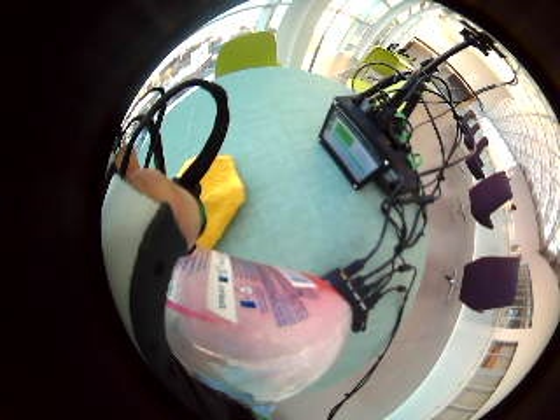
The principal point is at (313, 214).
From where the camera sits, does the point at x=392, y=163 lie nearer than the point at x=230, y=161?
Yep

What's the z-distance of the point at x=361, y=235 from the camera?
21.9 cm

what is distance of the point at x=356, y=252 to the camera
21.0 cm

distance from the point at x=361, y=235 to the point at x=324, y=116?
26.5 cm

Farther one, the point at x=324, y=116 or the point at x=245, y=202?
The point at x=324, y=116

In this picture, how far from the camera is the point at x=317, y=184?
22.0 cm

